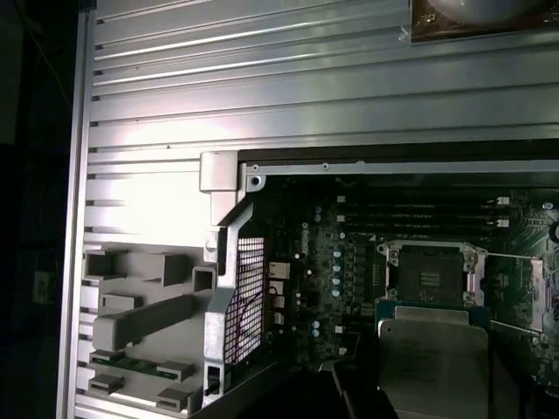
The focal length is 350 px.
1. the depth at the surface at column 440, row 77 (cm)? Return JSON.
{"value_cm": 33}
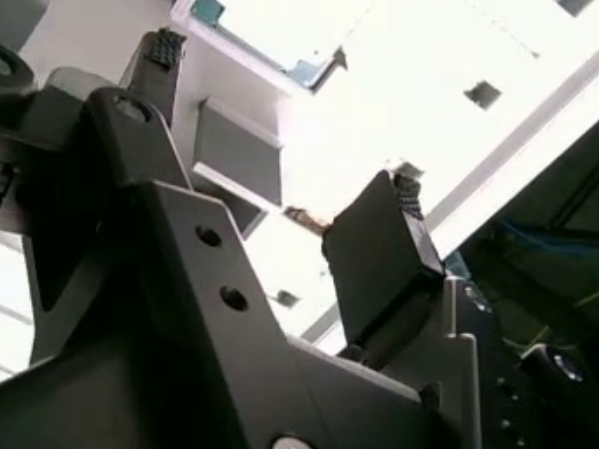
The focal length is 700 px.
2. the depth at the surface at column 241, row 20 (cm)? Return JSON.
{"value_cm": 22}
